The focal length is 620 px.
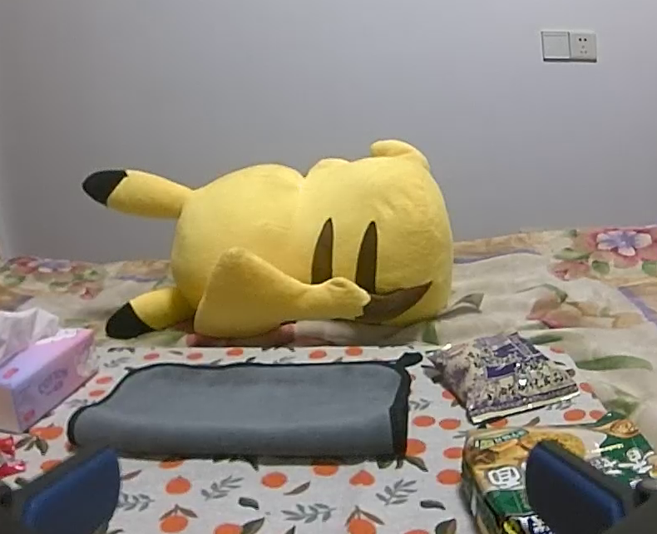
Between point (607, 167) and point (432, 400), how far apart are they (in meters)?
1.462

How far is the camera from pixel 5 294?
0.988 metres

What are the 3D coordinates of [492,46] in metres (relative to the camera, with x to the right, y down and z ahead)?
(0.485, -0.660, 1.705)

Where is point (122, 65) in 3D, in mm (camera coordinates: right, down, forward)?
(-663, -661, 1849)

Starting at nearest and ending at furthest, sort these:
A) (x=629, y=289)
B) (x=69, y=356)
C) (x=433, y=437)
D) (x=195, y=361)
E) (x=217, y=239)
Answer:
(x=433, y=437) < (x=69, y=356) < (x=195, y=361) < (x=217, y=239) < (x=629, y=289)

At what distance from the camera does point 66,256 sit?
2.051 meters

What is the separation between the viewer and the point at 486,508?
366 mm

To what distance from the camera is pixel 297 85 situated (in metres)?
1.808

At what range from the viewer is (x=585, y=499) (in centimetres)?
9.1

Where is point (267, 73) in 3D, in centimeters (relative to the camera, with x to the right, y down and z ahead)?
(-18.5, -59.0, 180.9)

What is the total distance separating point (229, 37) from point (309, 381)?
4.798 ft

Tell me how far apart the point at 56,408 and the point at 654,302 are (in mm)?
806

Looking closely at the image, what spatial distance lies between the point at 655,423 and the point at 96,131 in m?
1.875

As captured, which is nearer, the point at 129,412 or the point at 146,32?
the point at 129,412

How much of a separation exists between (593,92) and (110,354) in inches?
62.05

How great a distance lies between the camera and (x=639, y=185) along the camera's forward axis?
1748 mm

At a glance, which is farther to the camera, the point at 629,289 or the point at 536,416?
the point at 629,289

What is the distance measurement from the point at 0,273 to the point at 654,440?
1128mm

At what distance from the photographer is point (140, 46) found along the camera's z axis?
1826 millimetres

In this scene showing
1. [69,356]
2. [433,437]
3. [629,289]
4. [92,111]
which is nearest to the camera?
[433,437]

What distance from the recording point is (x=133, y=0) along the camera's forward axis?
5.870 ft

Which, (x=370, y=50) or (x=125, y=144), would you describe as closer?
(x=370, y=50)

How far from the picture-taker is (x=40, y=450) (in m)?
0.514
